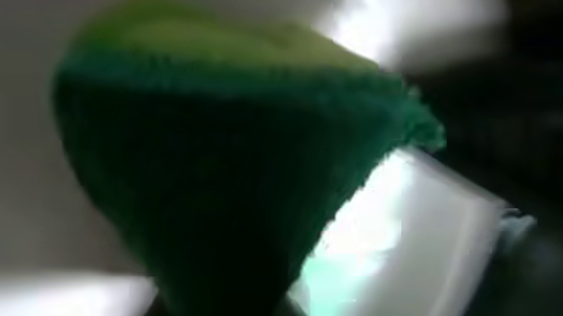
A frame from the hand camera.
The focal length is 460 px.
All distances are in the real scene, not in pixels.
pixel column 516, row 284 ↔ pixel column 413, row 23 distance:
4.9 in
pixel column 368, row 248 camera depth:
5.2 in
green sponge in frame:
YES
